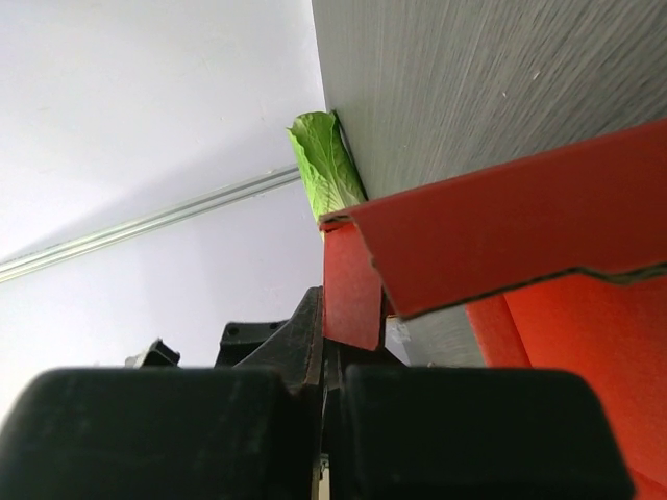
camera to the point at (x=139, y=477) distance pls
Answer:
2.9 cm or so.
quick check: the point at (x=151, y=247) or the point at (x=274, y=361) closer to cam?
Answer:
Pretty sure it's the point at (x=274, y=361).
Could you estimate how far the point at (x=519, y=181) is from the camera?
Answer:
Looks like 7.8 cm.
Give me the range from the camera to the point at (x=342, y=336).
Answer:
The depth is 9.8 cm.
